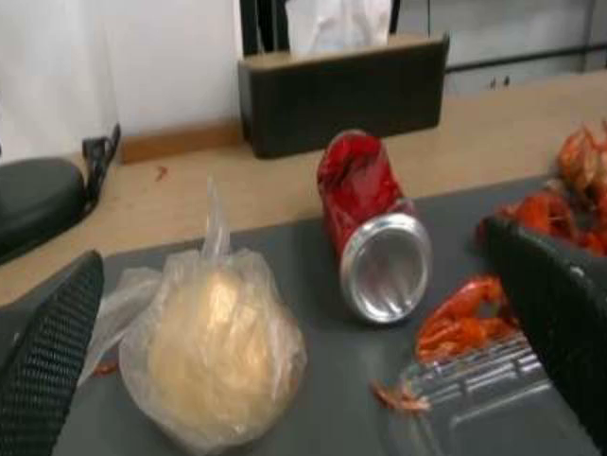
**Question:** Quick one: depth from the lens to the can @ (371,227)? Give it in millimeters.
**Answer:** around 267 mm

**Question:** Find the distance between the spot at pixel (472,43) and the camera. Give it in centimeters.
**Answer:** around 286.9 cm

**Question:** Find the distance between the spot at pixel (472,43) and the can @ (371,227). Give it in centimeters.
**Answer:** around 289.9 cm

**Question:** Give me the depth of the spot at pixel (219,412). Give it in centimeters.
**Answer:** around 20.4 cm

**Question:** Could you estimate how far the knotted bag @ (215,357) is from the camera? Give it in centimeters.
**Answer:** around 20.5 cm

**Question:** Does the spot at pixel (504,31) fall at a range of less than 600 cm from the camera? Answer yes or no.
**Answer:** yes

